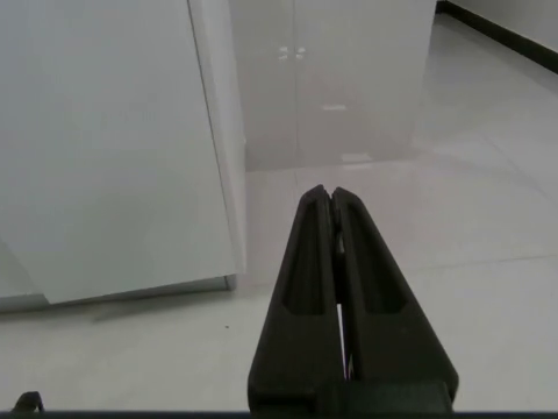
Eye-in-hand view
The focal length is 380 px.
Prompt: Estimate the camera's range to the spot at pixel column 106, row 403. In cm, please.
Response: 72.7 centimetres

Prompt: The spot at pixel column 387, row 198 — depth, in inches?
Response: 43.3 inches

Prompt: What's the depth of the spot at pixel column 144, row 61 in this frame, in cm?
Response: 51.6 centimetres

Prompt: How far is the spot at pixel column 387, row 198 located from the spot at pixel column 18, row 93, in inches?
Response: 34.8 inches

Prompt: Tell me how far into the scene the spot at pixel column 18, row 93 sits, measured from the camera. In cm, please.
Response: 53.9 centimetres

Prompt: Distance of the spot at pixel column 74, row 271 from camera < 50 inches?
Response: yes

